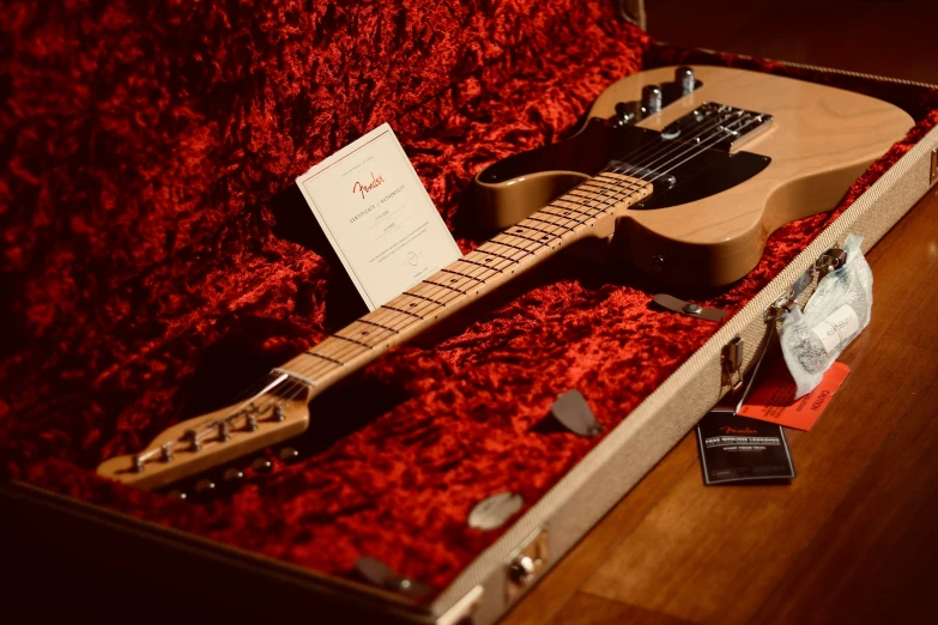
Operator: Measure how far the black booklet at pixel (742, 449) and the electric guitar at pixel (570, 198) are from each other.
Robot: 332 millimeters
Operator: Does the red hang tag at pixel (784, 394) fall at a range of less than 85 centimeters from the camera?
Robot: No
